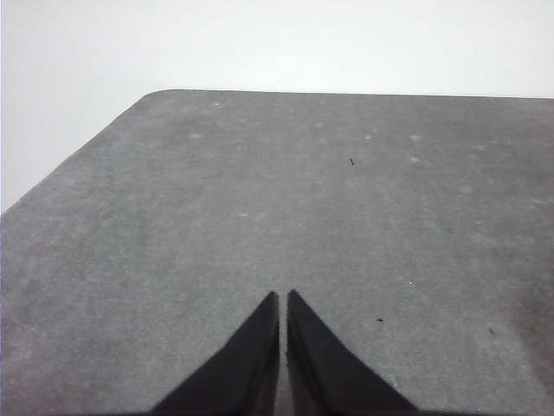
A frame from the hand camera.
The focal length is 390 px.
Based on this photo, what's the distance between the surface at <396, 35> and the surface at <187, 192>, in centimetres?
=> It's about 46.9 centimetres.
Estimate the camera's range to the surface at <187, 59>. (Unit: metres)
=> 0.701 metres from the camera.
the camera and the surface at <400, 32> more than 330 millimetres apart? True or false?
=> true
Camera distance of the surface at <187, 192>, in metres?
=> Depth: 0.413 metres.
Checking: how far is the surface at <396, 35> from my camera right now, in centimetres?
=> Roughly 66.1 centimetres from the viewpoint.
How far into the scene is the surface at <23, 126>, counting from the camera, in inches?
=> Roughly 29.9 inches from the viewpoint.
